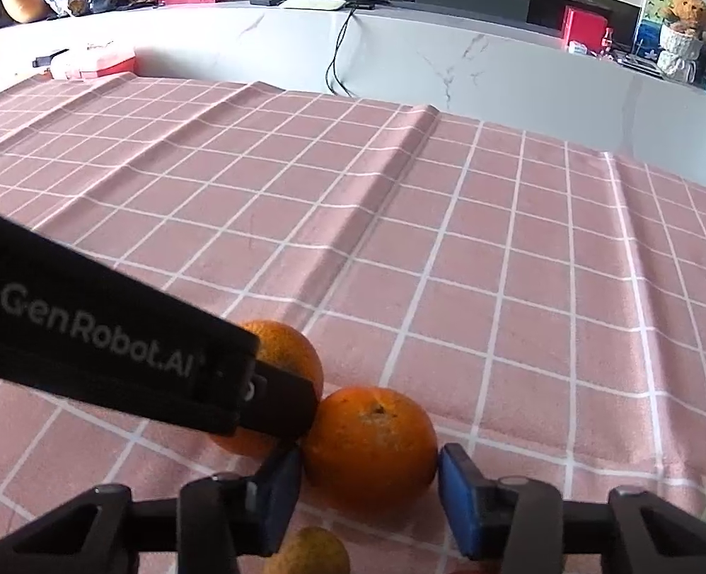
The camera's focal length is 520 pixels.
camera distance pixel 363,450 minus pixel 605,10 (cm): -130.9
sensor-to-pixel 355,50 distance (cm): 151.2
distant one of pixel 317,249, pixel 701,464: pixel 317,249
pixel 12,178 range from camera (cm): 34.2
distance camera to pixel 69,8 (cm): 166.9
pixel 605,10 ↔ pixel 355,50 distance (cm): 84.0
